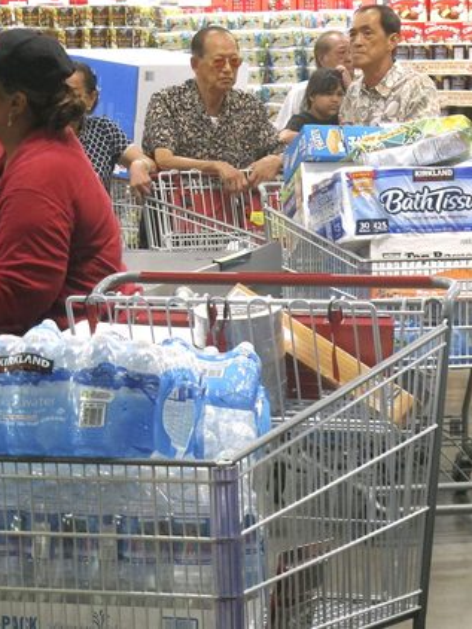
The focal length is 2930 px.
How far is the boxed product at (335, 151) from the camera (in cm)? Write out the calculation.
Edges: (284, 159), (381, 128)
Physical size ≈ 37.1 cm
Size in pixels = √((381 - 284)² + (159 - 128)²) = 102 px
Depth = focal length × physical size / size in pixels = 2930 × 37.1 / 102 = 1065.7 cm
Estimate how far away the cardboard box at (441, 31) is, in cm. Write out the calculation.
Edges: (424, 33), (462, 33)
Physical size ≈ 32.9 cm
Size in pixels = 462 - 424 = 38 px
Depth = focal length × physical size / size in pixels = 2930 × 32.9 / 38 = 2536.8 cm
